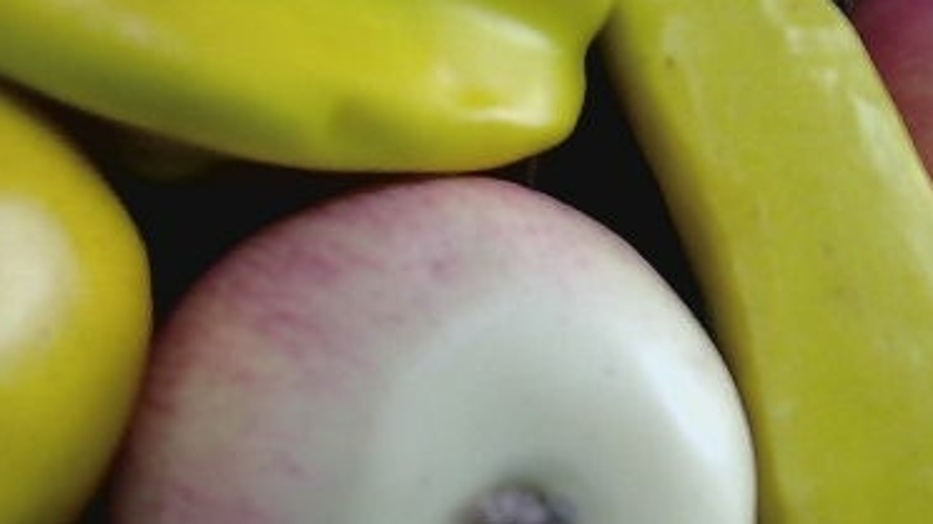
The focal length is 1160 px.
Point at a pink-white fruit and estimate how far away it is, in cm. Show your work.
Pixel: (435, 487)
Endpoints: (114, 513), (751, 513)
Size in the image = 751 − 114 = 637 px
Real size ≈ 6.9 cm
Depth = focal length × real size ÷ size in the image = 1160 × 6.9 ÷ 637 = 12.6 cm
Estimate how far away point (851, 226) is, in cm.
14.3
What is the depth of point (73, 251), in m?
0.110
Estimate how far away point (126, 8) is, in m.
0.114
